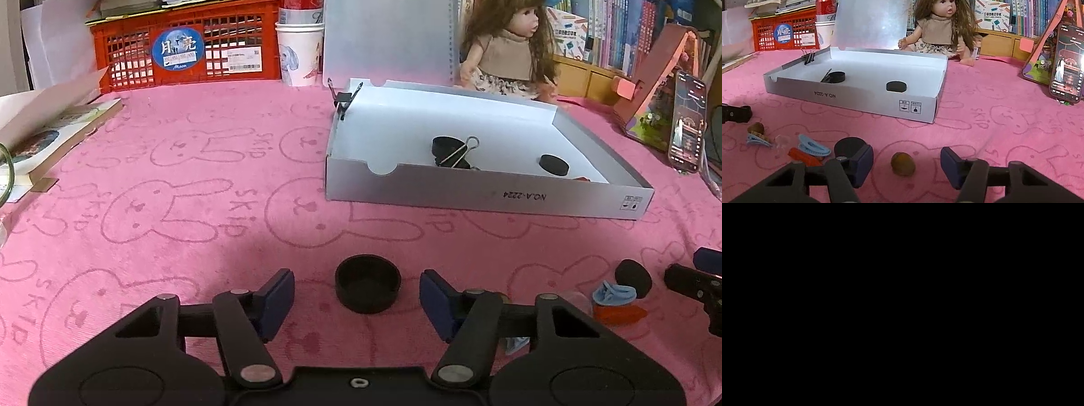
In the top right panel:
Prompt: is the brown nut near [902, 163] over 5 cm wide
True or false?
Response: False.

